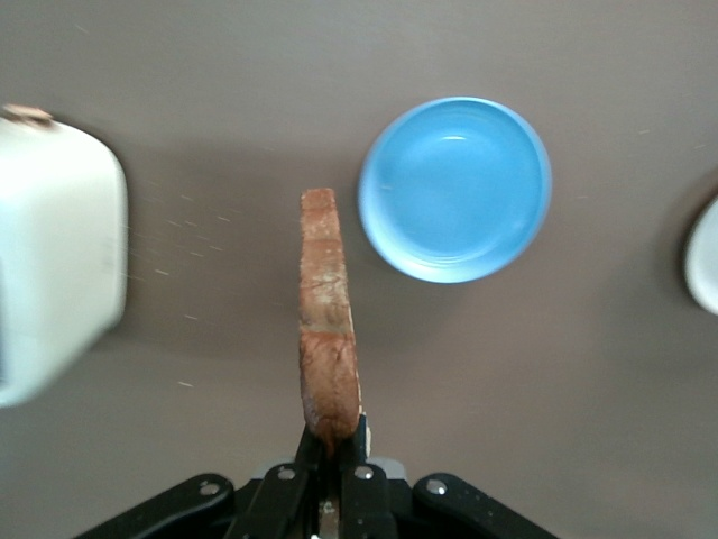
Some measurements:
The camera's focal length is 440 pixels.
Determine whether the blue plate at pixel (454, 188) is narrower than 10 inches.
Yep.
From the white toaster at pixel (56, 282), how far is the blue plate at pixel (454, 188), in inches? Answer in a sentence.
A straight line from the white toaster at pixel (56, 282) to the blue plate at pixel (454, 188) would be 15.2 inches long.
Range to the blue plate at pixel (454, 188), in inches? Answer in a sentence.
The distance between the lens and the blue plate at pixel (454, 188) is 18.6 inches.
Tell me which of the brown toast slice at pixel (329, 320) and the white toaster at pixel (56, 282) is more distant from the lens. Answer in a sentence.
Depth comparison of the brown toast slice at pixel (329, 320) and the white toaster at pixel (56, 282): the farther is the white toaster.
